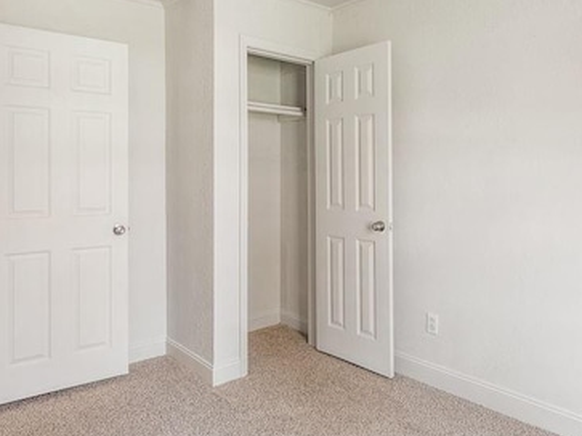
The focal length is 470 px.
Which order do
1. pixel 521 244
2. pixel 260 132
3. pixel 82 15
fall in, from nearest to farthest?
pixel 521 244 < pixel 82 15 < pixel 260 132

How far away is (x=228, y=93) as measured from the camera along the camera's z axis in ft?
9.22

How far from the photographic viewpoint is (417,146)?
2.84 meters

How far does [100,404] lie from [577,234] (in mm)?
2572

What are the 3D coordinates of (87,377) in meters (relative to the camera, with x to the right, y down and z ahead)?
(-1.21, 0.94, 2.79)

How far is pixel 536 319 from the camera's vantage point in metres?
2.38

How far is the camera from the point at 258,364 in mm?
3119

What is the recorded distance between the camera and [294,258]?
12.7ft

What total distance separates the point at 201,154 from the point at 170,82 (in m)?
0.65

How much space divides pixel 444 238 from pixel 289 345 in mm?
1422

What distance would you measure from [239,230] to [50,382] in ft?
4.50

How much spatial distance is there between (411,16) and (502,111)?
853 millimetres

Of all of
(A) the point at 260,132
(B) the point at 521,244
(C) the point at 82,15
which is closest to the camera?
(B) the point at 521,244

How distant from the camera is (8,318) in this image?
2533 millimetres

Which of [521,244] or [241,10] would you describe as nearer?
[521,244]

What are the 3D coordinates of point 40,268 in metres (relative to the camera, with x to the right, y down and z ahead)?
(-1.41, 0.28, 2.63)

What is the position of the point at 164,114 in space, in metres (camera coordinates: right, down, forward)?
(-0.88, -0.72, 3.21)

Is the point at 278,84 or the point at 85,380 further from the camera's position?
the point at 278,84

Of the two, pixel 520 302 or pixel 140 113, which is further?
pixel 140 113

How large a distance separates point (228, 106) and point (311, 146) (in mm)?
779

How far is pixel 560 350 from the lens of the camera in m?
2.30

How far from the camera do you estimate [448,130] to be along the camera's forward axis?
2.69 meters

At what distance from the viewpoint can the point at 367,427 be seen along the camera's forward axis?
7.75 ft
